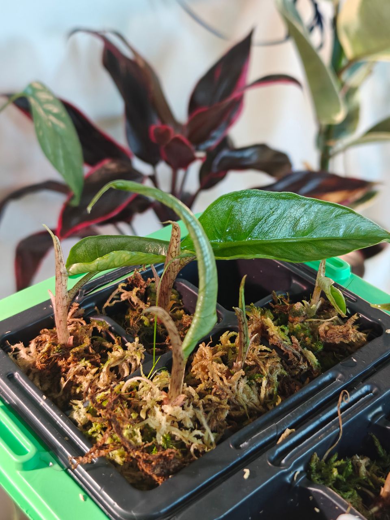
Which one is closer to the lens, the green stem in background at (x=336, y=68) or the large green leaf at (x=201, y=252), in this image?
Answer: Looks like the large green leaf.
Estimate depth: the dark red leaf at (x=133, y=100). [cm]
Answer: About 55 cm.
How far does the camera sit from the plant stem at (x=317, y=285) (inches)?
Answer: 14 in, roughly.
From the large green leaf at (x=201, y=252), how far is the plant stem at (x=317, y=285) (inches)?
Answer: Best guess: 4 in.
